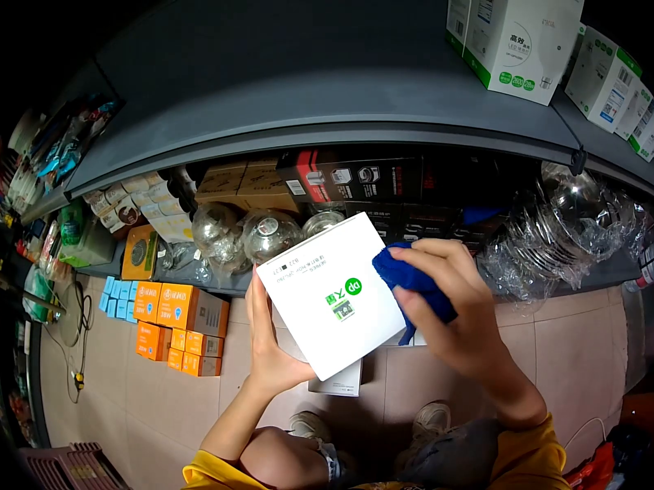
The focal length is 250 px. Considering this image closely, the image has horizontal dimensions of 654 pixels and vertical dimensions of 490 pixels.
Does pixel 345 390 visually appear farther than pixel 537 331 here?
No

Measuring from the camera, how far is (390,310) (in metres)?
0.20

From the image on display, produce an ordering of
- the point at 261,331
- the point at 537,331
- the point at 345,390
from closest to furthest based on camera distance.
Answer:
the point at 261,331, the point at 345,390, the point at 537,331

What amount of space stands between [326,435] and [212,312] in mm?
458

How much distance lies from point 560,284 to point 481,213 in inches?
13.86

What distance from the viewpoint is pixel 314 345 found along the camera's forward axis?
0.601 feet

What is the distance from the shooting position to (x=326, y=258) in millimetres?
201

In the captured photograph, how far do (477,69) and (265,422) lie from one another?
3.018 ft

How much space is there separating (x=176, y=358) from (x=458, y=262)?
74.4 centimetres

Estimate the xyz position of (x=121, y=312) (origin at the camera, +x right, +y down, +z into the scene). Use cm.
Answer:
(-67.0, 21.7, 59.3)

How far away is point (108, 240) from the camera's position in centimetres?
73.6

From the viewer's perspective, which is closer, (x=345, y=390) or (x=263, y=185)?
(x=345, y=390)

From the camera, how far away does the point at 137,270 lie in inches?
26.18

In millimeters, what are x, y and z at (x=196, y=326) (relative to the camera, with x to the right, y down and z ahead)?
(-352, 216, 587)

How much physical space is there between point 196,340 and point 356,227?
622 millimetres

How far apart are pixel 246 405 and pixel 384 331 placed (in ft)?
0.60

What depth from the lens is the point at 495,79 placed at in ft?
0.65

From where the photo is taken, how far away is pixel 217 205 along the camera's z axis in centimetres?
54.3

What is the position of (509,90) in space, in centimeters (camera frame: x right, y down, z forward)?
(22.0, -19.1, 20.3)

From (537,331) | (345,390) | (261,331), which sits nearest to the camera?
(261,331)

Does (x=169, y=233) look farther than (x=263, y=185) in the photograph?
Yes

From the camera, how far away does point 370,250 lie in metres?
0.21

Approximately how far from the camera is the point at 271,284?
0.19 meters
